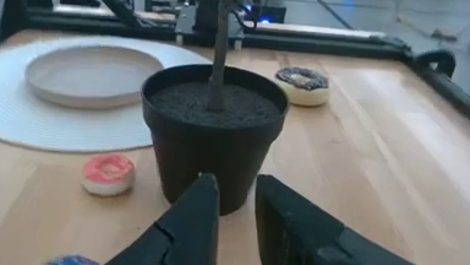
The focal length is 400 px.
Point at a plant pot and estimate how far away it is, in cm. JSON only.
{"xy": [200, 147], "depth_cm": 28.8}
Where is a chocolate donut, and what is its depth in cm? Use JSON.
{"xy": [302, 82], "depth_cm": 54.1}
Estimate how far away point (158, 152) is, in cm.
32.0
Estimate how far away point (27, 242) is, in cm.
30.1
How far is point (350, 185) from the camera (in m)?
0.395
